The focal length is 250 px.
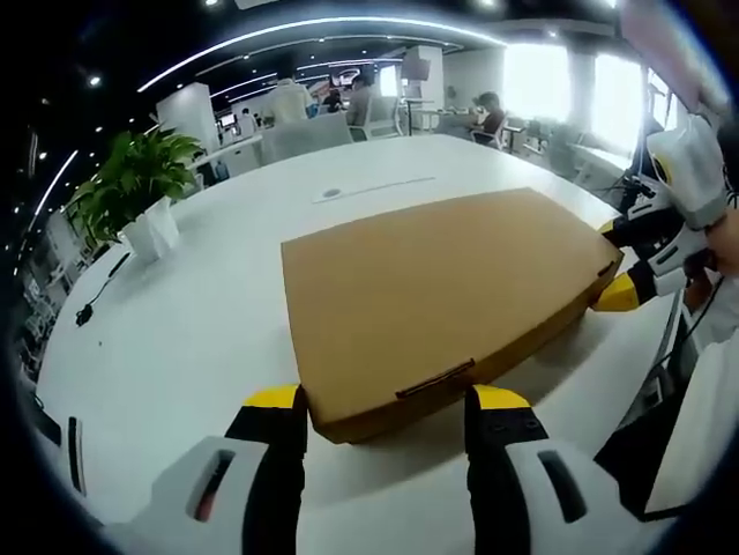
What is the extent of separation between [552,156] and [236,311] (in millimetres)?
2474

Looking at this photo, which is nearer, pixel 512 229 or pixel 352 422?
pixel 352 422

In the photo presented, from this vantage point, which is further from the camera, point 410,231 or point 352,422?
point 410,231

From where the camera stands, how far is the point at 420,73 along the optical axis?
2.541 metres

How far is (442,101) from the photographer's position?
485.0 centimetres

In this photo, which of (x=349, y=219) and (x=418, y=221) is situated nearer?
(x=418, y=221)

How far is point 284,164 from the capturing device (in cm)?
82.0

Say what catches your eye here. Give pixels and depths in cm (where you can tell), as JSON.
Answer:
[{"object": "white table", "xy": [196, 335], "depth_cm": 24.6}, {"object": "potted plant", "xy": [134, 185]}, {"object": "dark cable", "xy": [99, 289]}, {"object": "shoe box", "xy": [445, 295], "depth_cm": 14.3}]

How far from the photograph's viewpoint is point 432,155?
0.711 meters

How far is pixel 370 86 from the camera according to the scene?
84.66 inches

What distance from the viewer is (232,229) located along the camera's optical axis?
0.452 m

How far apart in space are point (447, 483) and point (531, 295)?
147 millimetres

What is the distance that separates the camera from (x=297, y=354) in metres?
0.121

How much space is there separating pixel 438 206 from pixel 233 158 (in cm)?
307.7

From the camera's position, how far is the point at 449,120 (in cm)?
275.9

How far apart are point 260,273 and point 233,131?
18.354 ft

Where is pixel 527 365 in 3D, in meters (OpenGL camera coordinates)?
(0.136, -0.078, -0.192)

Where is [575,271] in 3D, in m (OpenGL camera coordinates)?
(0.153, 0.009, -0.150)
